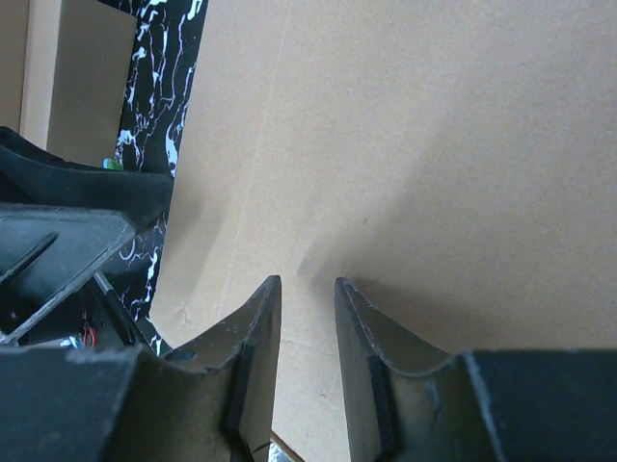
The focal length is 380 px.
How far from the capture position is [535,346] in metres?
0.105

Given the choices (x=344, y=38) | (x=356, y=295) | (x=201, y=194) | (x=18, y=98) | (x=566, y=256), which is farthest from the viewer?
(x=18, y=98)

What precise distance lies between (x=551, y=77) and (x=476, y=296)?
6.4 centimetres

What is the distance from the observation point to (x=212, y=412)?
53 millimetres

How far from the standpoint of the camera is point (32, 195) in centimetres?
22.1

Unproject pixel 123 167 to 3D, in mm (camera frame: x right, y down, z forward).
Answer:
(-186, -66, 370)

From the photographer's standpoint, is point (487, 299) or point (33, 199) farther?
point (33, 199)

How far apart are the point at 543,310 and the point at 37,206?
210 mm

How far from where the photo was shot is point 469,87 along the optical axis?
0.113 meters

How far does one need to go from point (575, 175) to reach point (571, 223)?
0.013 m

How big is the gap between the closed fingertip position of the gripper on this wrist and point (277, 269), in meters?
0.028

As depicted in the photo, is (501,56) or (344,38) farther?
(344,38)

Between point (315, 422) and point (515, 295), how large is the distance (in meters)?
0.099

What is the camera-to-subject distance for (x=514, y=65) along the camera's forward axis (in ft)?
0.342

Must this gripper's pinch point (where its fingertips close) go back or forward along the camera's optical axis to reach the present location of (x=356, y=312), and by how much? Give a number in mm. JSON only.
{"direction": "back", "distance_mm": 46}

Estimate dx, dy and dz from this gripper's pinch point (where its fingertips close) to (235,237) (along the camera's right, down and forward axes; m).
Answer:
(-0.037, -0.018, 0.043)

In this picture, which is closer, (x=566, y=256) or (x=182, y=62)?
(x=566, y=256)

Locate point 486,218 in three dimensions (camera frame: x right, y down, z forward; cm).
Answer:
(5.2, -0.5, 11.2)

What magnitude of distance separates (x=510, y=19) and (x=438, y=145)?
3.9 centimetres

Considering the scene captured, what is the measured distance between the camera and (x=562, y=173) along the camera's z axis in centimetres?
9.8

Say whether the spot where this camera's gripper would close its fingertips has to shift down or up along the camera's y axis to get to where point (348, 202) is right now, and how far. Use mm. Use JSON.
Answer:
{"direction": "up", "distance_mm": 32}

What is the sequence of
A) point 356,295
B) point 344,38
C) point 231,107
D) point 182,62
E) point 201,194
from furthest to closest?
point 182,62
point 201,194
point 231,107
point 344,38
point 356,295

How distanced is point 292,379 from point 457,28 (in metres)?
0.148

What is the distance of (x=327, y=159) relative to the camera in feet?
0.494

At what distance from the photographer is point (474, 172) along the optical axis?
4.46 inches

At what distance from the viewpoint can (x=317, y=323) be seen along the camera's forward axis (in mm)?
158

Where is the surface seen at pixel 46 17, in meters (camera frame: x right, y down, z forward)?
(-0.221, -0.181, 0.311)
